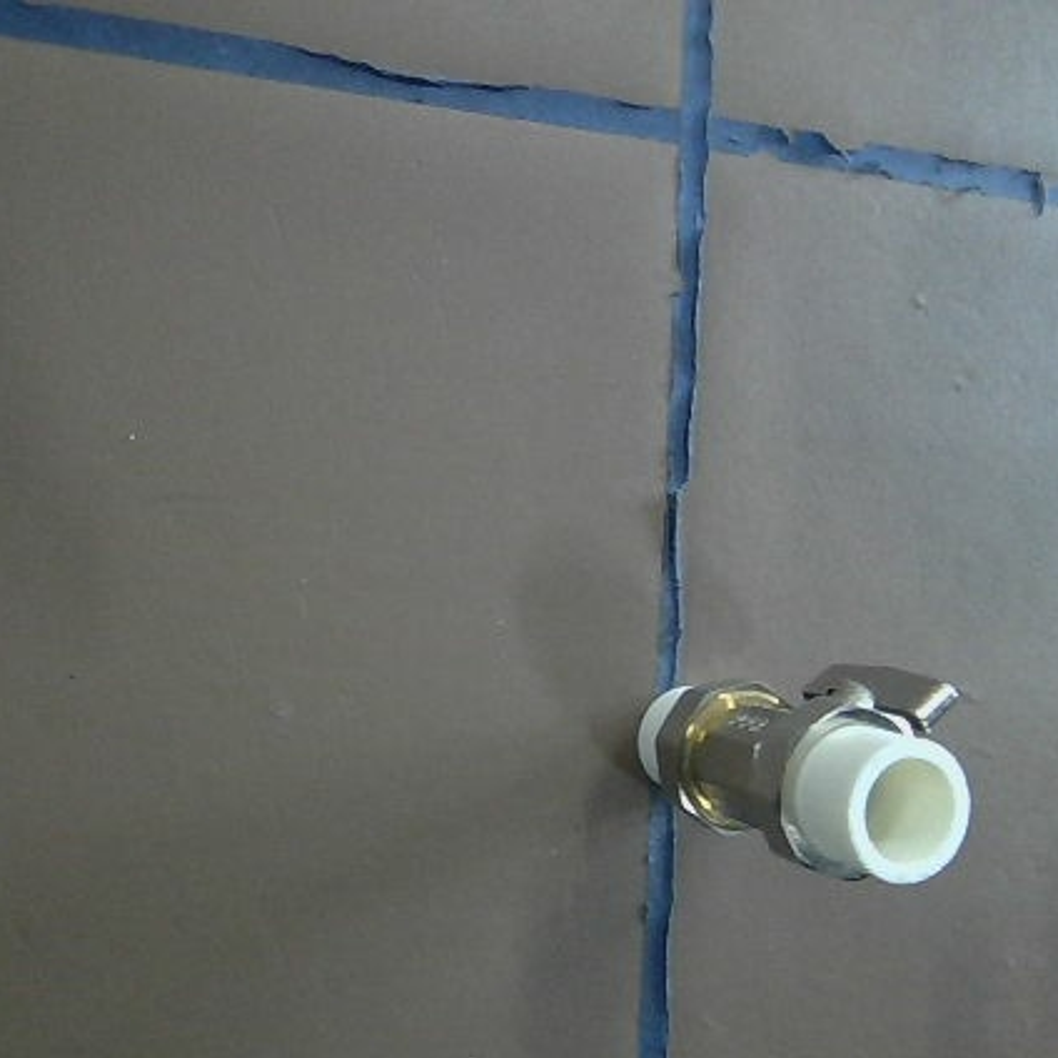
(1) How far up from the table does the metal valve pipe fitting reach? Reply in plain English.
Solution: Its top is 9.8 cm up.
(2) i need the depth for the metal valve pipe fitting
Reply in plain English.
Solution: It's roughly 25.0 cm from the lens.
